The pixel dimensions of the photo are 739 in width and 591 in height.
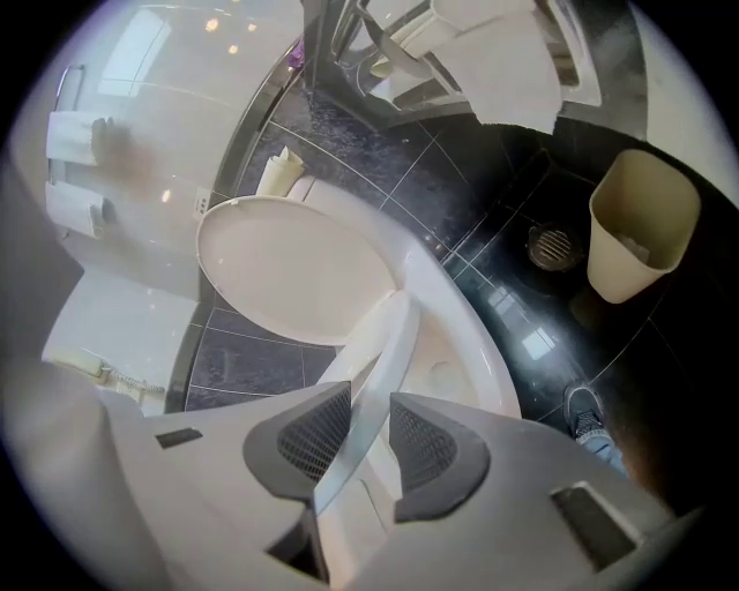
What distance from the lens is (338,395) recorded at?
3.70 inches

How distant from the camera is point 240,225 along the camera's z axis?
0.917 feet

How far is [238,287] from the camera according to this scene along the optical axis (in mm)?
361

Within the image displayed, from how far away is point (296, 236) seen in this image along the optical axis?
0.31 meters

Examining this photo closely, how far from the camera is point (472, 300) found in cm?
63.4

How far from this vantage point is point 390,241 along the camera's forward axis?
0.40 metres

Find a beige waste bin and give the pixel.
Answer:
[642, 224]

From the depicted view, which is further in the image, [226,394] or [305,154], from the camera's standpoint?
[226,394]

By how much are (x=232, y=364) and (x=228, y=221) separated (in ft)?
1.63

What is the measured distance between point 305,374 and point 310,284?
0.47m

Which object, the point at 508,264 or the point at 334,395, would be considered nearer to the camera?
the point at 334,395

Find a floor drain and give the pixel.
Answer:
(553, 244)

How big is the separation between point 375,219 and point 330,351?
0.67 meters

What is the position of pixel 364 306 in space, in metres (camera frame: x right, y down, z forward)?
(-0.016, 0.015, 0.425)

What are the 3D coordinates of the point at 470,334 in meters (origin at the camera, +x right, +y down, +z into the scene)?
(0.161, 0.055, 0.258)

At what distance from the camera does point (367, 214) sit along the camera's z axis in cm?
38.8

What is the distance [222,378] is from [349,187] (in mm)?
732

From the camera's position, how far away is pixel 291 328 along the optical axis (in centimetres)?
45.0

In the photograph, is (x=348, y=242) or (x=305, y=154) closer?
(x=348, y=242)
